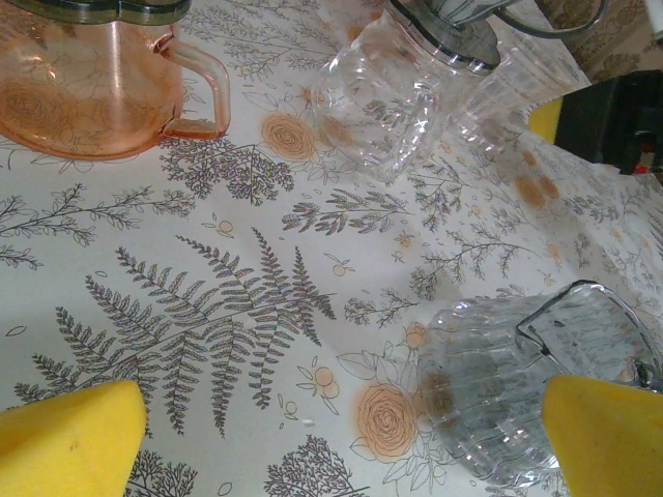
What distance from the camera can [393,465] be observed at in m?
0.212

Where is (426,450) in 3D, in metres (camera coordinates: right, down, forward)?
(0.051, 0.113, 0.225)

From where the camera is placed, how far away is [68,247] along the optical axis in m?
0.187

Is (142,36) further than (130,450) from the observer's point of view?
Yes

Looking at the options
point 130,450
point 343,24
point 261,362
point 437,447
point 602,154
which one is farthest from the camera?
point 343,24

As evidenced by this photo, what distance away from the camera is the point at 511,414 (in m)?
0.188

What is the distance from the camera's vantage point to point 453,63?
234 mm

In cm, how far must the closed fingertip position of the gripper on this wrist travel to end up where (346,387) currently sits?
13.3

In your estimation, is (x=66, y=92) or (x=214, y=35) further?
(x=214, y=35)

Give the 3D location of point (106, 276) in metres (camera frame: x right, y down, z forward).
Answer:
(-0.108, 0.013, 0.189)

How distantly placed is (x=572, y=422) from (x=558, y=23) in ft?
2.937

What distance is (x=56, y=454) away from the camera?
0.219ft

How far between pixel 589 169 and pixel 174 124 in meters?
0.499

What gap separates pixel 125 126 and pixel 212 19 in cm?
14.5

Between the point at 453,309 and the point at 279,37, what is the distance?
0.842 ft

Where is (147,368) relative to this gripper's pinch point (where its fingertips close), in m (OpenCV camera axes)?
(-0.086, 0.019, 0.086)

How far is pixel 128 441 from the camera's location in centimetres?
8.8

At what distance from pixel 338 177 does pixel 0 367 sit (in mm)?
212

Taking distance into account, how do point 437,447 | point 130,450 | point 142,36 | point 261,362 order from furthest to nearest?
point 437,447
point 261,362
point 142,36
point 130,450

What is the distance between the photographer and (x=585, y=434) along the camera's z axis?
0.259ft

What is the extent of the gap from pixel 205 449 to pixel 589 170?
20.88 inches

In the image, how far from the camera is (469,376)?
0.670 ft

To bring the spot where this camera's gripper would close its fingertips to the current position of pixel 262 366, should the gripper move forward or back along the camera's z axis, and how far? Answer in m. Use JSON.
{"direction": "forward", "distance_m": 0.111}

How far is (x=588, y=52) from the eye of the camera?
2.345 feet

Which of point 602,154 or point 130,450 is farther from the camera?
point 602,154

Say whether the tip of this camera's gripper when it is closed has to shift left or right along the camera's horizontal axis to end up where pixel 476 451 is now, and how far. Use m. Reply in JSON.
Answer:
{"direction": "right", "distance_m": 0.070}

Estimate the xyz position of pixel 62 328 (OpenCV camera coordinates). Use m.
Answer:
(-0.117, 0.034, 0.172)
